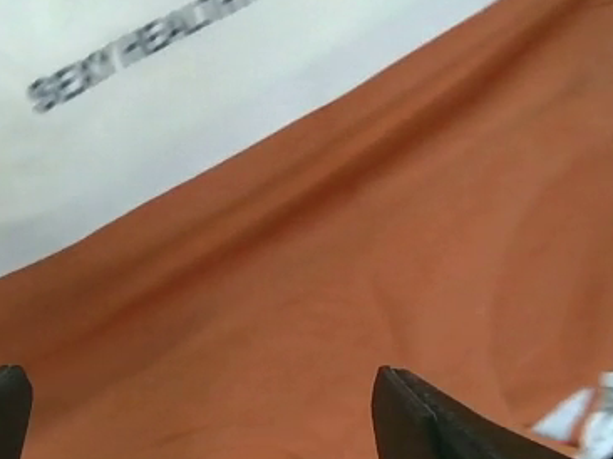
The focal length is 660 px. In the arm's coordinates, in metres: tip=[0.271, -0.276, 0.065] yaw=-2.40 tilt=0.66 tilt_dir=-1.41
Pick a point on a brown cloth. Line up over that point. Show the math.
Brown cloth: at (454, 225)
Spot straight below the gripper: (138, 315)
Offset right in the image ≈ 0.110 m
Offset up in the image ≈ 0.018 m
Image right, in the arm's axes = (cos(yaw), sin(yaw)) = (cos(-2.40), sin(-2.40)) = (-0.737, -0.675)
Image up, in the arm's axes = (-sin(yaw), cos(yaw)) = (0.675, -0.737)
Move = offset right × image right + offset up × image up = 0.110 × (-0.737, -0.675) + 0.018 × (0.675, -0.737) = (-0.069, -0.088) m
Target = tip + move = (0.271, -0.276) + (-0.069, -0.088) = (0.202, -0.364) m
Distance to move = √((-0.069)² + (-0.088)²) = 0.112 m
Already lined up (within 0.02 m)? 0.112 ≥ 0.02, so no
